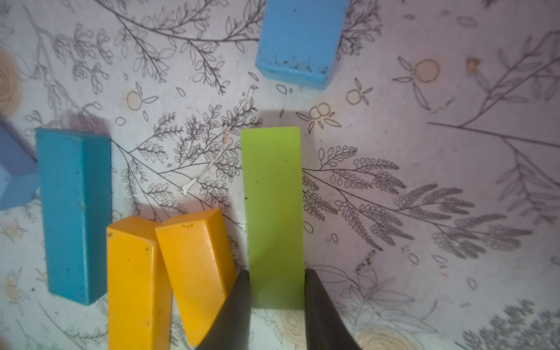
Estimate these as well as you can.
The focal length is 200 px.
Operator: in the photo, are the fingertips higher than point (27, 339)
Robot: yes
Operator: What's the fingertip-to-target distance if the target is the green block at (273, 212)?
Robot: 0.038 meters
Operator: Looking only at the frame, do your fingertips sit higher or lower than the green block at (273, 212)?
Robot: lower
